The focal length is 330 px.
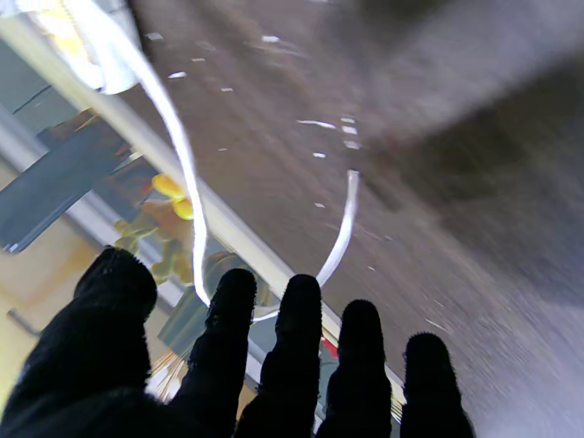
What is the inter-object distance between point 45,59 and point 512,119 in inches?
24.97

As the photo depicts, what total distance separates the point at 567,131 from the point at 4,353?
64.7 centimetres

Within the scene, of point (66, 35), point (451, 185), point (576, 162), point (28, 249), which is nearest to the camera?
point (576, 162)

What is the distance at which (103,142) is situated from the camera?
1.653 feet

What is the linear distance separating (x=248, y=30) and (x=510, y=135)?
0.11 metres

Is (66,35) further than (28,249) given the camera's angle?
No

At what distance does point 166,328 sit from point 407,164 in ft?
1.54

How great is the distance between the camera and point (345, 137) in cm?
16.7

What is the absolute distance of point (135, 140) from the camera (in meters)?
0.51

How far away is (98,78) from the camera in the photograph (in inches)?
9.58

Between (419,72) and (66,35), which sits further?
(66,35)

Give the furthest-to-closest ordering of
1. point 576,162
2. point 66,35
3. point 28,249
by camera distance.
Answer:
point 28,249 → point 66,35 → point 576,162

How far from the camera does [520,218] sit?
12.8cm

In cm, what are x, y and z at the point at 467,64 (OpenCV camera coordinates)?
(4.9, -4.4, 9.9)

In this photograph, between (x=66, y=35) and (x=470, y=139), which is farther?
(x=66, y=35)

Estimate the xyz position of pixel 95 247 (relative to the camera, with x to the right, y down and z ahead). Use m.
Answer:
(-0.300, 0.044, 0.485)

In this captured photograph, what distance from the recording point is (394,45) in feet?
0.36

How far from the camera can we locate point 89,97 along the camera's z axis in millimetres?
505

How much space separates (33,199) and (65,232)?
6.6cm

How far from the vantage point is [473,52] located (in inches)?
3.74

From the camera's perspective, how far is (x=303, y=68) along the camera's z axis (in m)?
0.15

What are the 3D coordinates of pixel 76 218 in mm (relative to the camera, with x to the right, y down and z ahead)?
(-325, 0, 482)

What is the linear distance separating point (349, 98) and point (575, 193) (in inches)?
3.28
